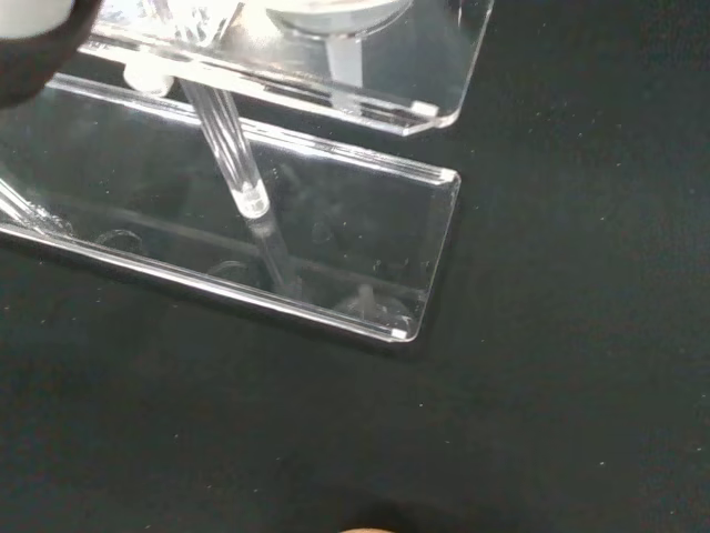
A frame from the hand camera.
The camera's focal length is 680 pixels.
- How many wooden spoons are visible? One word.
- Zero
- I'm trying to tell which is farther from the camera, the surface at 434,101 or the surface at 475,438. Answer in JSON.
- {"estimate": "surface at 475,438"}
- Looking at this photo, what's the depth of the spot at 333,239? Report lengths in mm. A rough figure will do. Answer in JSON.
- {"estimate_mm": 348}
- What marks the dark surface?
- It is dotted with small pale specks.
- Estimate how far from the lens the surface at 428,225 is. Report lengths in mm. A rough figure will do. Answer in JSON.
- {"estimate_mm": 349}
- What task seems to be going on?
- It's not clear, but the camera seems to be held over a clear plastic rack or stand on a dark surface.
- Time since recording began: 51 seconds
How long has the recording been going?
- 51 seconds
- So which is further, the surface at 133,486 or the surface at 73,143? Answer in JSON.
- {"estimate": "surface at 73,143"}
